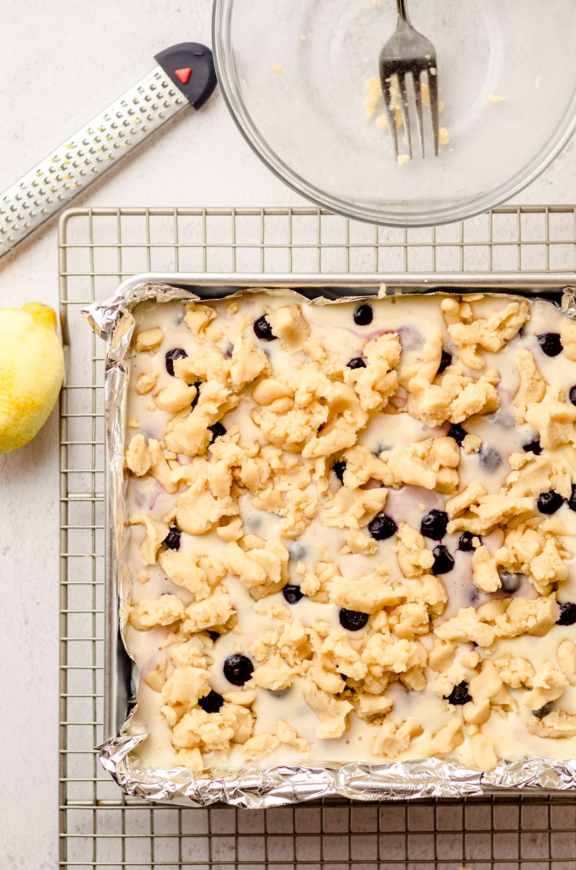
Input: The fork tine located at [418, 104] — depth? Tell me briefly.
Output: Around 546 millimeters.
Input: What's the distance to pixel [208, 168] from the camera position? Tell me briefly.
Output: Looks like 650 millimeters.
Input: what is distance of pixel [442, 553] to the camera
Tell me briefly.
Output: About 585 millimeters from the camera.
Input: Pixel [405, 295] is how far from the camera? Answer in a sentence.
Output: That's 583 millimeters.
